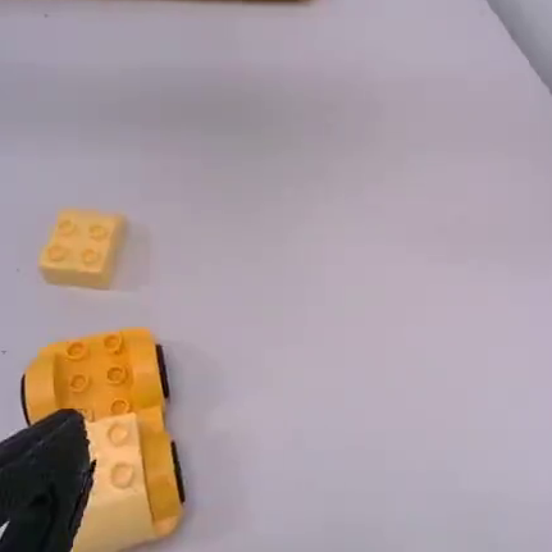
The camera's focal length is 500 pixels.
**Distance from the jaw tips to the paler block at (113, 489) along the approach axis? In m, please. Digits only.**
0.063

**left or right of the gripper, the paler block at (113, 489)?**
left

